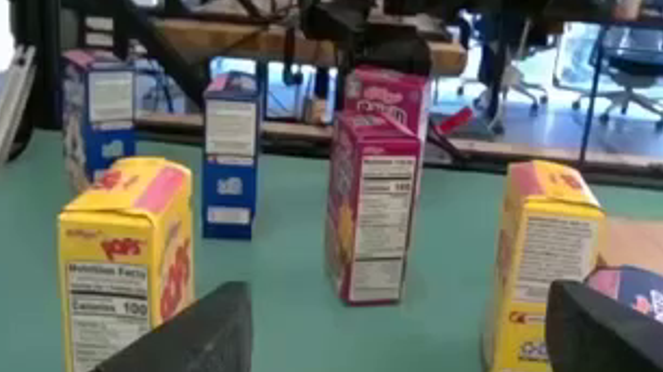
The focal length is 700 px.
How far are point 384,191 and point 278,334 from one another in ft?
0.37

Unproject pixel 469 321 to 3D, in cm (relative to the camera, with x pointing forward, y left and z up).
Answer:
(46.5, -9.2, -9.0)

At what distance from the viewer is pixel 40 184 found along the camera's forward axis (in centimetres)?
65.0

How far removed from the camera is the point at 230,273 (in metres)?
0.51

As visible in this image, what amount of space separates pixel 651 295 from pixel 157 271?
19.5 centimetres

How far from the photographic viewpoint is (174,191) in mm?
328

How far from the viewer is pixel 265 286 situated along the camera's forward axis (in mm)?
495

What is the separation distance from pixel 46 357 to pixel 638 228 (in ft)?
1.36

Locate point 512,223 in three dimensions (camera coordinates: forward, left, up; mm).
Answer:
(376, -97, -20)

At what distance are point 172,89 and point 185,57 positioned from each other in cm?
17.3

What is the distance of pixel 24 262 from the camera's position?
50.7cm

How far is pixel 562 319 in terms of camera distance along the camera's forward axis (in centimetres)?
9.8

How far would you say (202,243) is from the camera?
21.91 inches

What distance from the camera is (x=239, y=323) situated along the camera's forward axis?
0.308 ft

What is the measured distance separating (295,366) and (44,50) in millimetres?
512

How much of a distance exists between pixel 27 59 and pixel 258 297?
43.4cm

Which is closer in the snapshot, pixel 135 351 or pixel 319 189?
pixel 135 351

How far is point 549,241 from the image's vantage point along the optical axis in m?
0.35

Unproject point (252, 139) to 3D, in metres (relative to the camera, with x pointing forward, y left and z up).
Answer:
(0.550, 0.061, 0.036)
